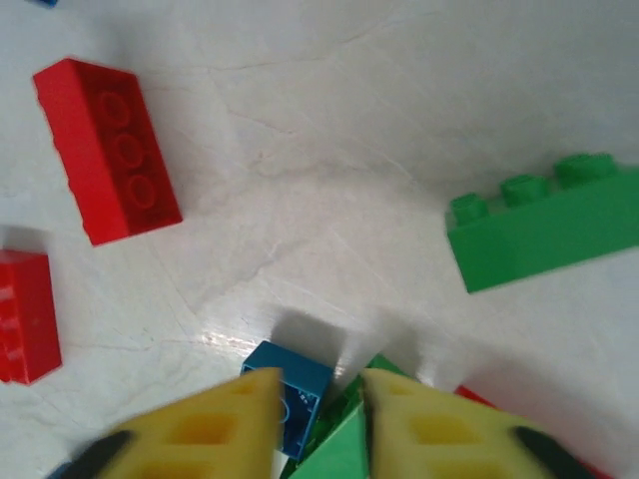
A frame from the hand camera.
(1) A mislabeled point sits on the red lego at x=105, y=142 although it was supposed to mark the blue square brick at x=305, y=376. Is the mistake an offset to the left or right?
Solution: Left
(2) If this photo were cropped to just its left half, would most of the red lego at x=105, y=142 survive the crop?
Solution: Yes
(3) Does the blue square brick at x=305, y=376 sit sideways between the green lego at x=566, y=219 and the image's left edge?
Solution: Yes
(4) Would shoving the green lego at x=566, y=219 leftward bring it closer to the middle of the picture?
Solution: Yes
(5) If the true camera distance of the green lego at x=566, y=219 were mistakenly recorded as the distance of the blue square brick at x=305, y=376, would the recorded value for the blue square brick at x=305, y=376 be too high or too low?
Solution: Too low
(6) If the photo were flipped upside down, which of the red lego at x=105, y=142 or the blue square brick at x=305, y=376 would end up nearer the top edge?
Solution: The blue square brick
